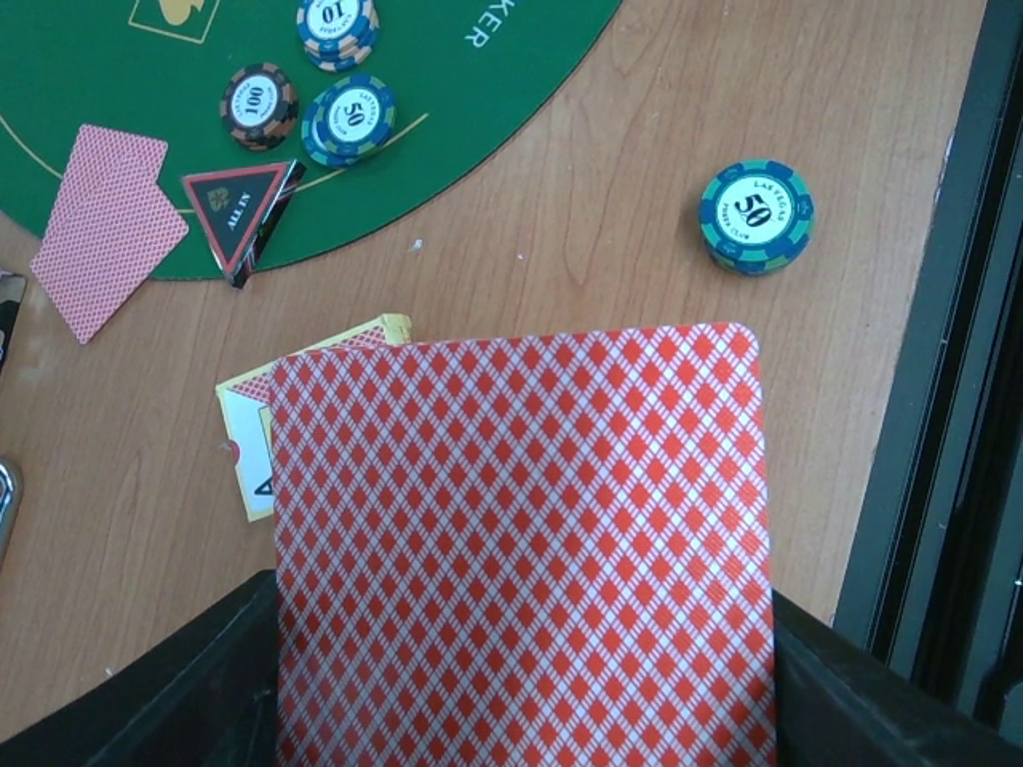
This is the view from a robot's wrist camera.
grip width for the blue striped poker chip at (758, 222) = 4.0 centimetres.
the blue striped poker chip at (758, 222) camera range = 23.3 centimetres.
